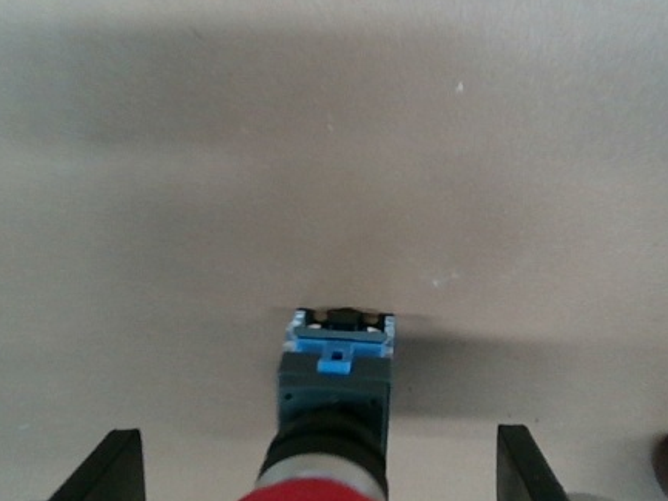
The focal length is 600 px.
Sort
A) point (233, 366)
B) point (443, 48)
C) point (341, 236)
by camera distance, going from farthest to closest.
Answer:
point (233, 366) → point (341, 236) → point (443, 48)

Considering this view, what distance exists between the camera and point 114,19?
0.154 metres

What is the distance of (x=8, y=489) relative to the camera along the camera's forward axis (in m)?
0.221

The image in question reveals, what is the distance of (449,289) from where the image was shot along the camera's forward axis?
0.571 ft

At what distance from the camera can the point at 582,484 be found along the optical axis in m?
0.197

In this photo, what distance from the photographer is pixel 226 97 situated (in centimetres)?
15.9

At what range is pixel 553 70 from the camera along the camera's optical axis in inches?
5.81

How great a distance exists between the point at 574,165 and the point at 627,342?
5.8 cm

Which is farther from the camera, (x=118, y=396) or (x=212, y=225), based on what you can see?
(x=118, y=396)

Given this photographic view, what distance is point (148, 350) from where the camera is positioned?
0.632 ft

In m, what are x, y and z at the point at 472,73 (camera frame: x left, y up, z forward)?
(-0.036, 0.046, 0.150)

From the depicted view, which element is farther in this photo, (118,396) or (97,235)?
(118,396)

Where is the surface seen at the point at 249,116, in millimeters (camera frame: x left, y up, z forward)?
(23, 36, 160)

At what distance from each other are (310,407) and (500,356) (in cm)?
6.4

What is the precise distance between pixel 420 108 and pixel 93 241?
4.05 inches

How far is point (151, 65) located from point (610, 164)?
0.410 feet

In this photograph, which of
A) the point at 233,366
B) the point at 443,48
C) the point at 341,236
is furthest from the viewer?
the point at 233,366

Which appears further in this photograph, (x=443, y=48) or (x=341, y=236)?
(x=341, y=236)

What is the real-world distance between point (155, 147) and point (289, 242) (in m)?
0.046

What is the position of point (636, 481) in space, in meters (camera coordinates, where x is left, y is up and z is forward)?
(-0.099, -0.076, 0.194)

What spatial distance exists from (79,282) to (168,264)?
30mm

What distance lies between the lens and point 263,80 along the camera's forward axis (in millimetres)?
156

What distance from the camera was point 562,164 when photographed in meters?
0.157
